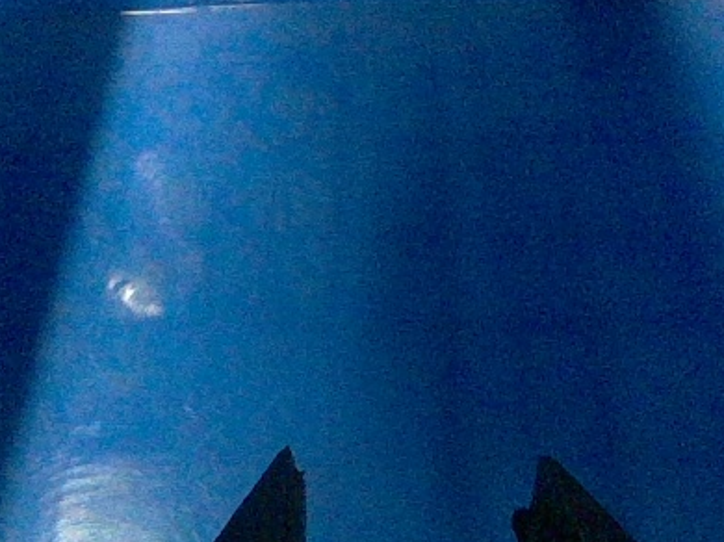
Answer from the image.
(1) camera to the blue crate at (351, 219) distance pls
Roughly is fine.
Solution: 242 millimeters
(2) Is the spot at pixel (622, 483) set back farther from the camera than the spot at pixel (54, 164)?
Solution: no
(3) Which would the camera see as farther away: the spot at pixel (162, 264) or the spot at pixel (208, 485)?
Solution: the spot at pixel (162, 264)
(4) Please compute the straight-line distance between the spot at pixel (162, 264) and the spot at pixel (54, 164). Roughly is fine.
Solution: 59 millimeters
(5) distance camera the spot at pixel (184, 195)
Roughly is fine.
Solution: 248 millimeters
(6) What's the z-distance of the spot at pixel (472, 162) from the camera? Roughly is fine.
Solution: 253 millimeters
